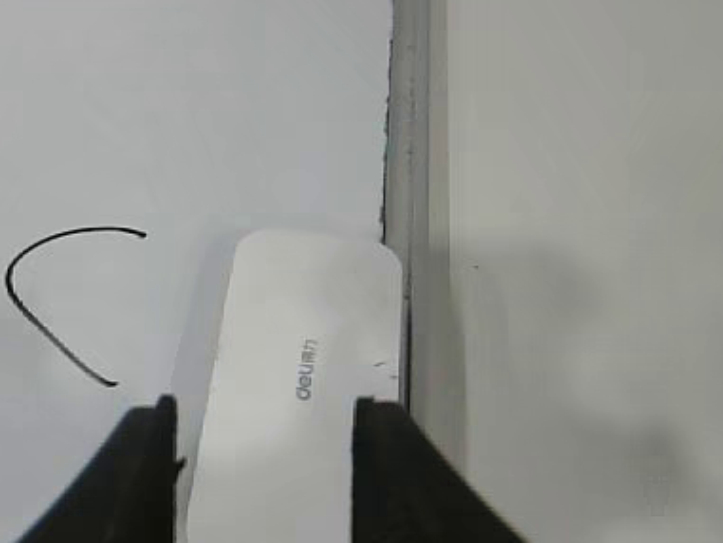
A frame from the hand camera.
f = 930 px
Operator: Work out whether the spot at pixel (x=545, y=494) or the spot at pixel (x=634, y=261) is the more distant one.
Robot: The spot at pixel (x=634, y=261)
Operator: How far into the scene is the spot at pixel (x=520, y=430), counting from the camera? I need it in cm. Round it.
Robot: About 35 cm
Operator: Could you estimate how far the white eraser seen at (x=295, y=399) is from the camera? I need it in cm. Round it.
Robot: About 30 cm
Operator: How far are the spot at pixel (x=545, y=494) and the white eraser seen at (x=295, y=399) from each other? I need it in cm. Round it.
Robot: About 10 cm
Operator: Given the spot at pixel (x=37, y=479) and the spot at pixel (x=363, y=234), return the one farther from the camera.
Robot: The spot at pixel (x=363, y=234)
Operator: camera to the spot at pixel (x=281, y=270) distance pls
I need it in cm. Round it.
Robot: About 33 cm
